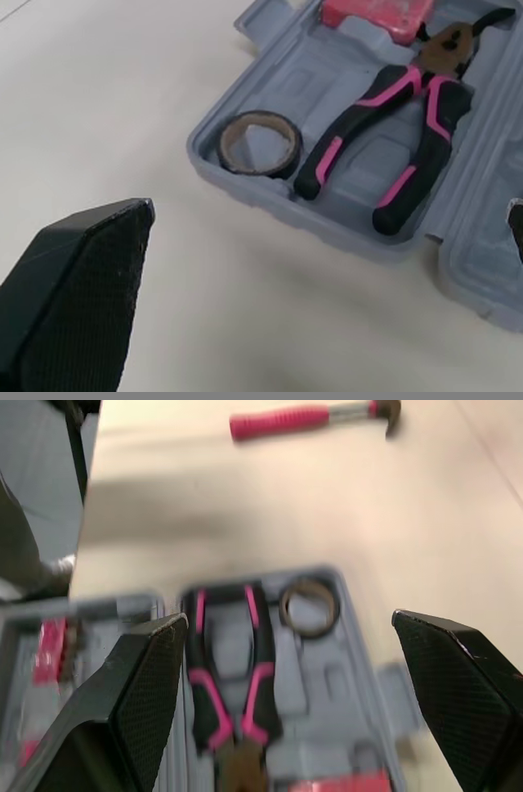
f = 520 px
Query: Please report the distance between the lens and the spot at [172, 93]. Use millimetres.
Result: In camera coordinates, the spot at [172, 93] has a depth of 299 mm.
Query: From the camera's point of view, is the spot at [97, 2] more than 600 mm away? (Y/N)
Result: N
Query: what depth is the spot at [288, 298] at
Use millimetres.
Result: From the lens, the spot at [288, 298] is about 225 mm away.
Query: Depth estimate for the spot at [186, 98], please. Use millimetres.
Result: The camera's distance to the spot at [186, 98] comes out to 296 mm.
Query: what is distance of the spot at [480, 230] to the camera
Use millimetres.
Result: The z-distance from the camera to the spot at [480, 230] is 226 mm.
Query: How far off is the spot at [9, 54] from whoever took this picture (millimetres)?
Result: The camera is separated from the spot at [9, 54] by 329 mm.
Query: What's the distance from my viewpoint to the spot at [304, 103] (millimetres)?
Result: The depth of the spot at [304, 103] is 281 mm.
